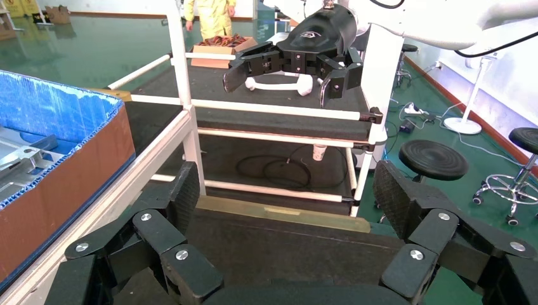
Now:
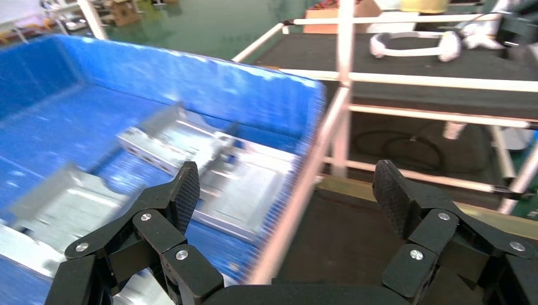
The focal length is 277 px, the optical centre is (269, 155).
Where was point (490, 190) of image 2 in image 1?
[340, 200]
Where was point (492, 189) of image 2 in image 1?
[341, 199]
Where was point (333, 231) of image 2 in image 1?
hidden
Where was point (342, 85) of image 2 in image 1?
[183, 108]
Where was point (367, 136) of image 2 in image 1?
[250, 160]
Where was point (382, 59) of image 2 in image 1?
[254, 91]
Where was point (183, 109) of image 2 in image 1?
out of view
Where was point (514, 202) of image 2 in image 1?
[357, 208]
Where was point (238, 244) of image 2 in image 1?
hidden
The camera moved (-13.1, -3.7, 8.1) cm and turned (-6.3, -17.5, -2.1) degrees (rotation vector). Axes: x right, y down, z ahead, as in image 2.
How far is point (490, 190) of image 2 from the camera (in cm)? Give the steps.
Match in image 1: (340, 200)
Lens distortion: small
With the camera's turn undone = (340, 200) rotated by (6.3, 17.5, 2.1) degrees = (438, 178)
Parallax in x = 438 − 490 = -52 px
Pixels from centre = 438 − 269 = 169 px
Depth = (focal length × move right − pixels from centre × move ahead) ÷ parallax = (277 × (-13.1) − 169 × 8.1) ÷ (-52) = (-3628.7 − 1368.9) ÷ (-52) = -4997.6 ÷ (-52) = 96.1 cm
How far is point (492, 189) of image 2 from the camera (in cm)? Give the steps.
Match in image 1: (341, 199)
Lens distortion: small
With the camera's turn undone = (341, 199) rotated by (6.3, 17.5, 2.1) degrees = (439, 177)
Parallax in x = 439 − 492 = -53 px
Pixels from centre = 439 − 269 = 170 px
Depth = (focal length × move right − pixels from centre × move ahead) ÷ parallax = (277 × (-13.1) − 170 × 8.1) ÷ (-53) = (-3628.7 − 1377) ÷ (-53) = -5005.7 ÷ (-53) = 94.4 cm
